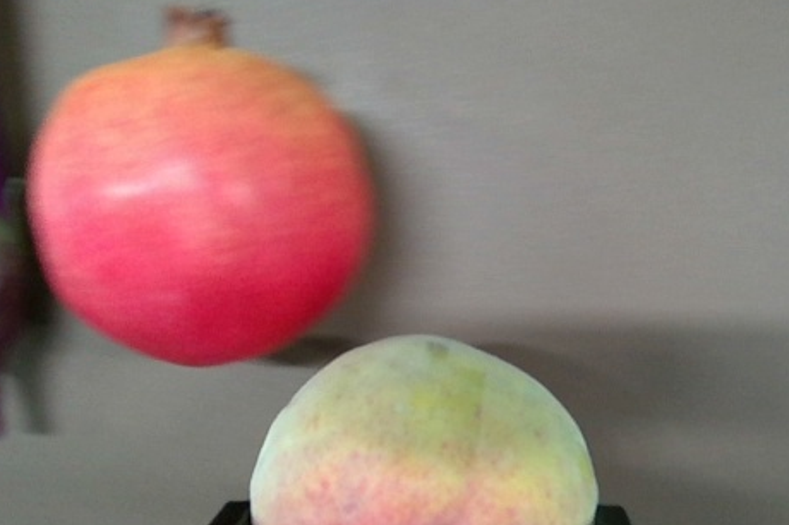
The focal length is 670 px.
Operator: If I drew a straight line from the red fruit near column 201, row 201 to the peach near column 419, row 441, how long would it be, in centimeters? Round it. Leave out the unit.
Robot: 7
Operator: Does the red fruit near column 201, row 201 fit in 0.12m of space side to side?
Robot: yes
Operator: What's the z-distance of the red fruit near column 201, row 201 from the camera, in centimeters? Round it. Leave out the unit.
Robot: 14
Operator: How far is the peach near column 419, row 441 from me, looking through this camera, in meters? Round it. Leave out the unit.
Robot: 0.13
